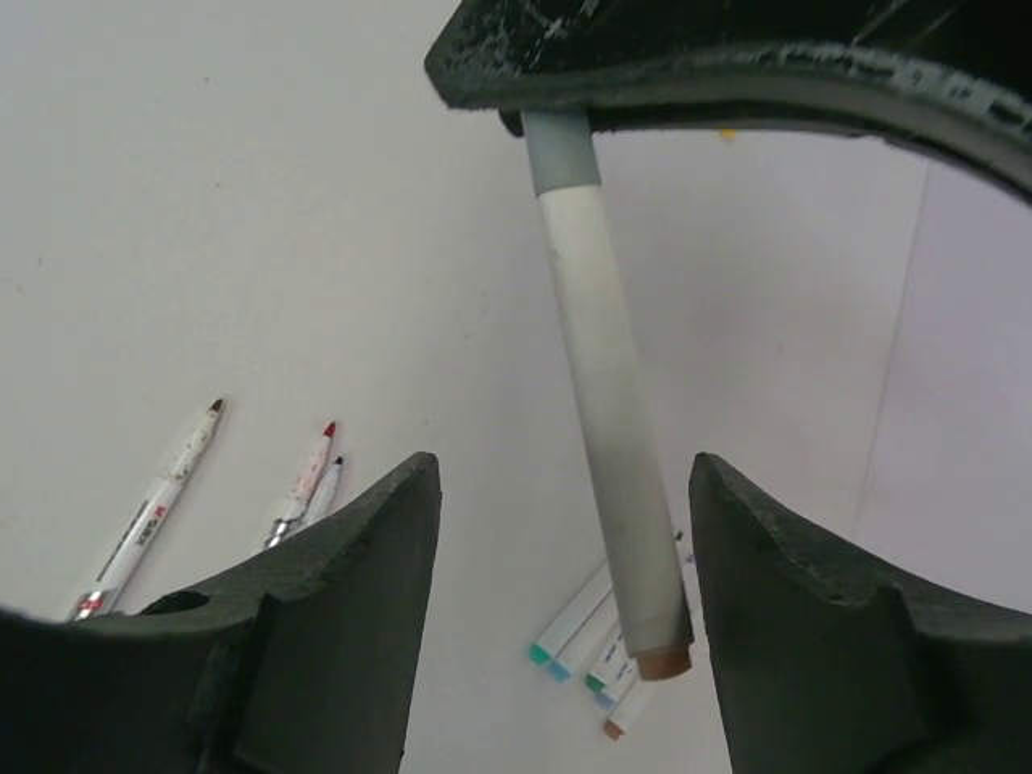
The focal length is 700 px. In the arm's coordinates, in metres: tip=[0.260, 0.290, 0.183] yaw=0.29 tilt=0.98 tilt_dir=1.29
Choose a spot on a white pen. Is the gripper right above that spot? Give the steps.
White pen: pixel (123, 552)
Where the gripper would land: (565, 465)
Gap right in the picture ~ -0.065 m
Gap up in the picture ~ -0.054 m
Picture right, in the arm's axes = (cos(yaw), sin(yaw)) = (cos(0.29), sin(0.29)) = (0.958, 0.286)
Picture up, in the arm's axes = (-sin(yaw), cos(yaw)) = (-0.286, 0.958)
Move = gap right * picture right + gap up * picture up = -0.065 * (0.958, 0.286) + (-0.054) * (-0.286, 0.958) = (-0.047, -0.070) m
New position = tip + move = (0.260, 0.290) + (-0.047, -0.070) = (0.213, 0.220) m
Length of the move = sqrt((-0.047)**2 + (-0.070)**2) = 0.084 m
Lined up (within 0.02 m)? 0.084 >= 0.02, so no
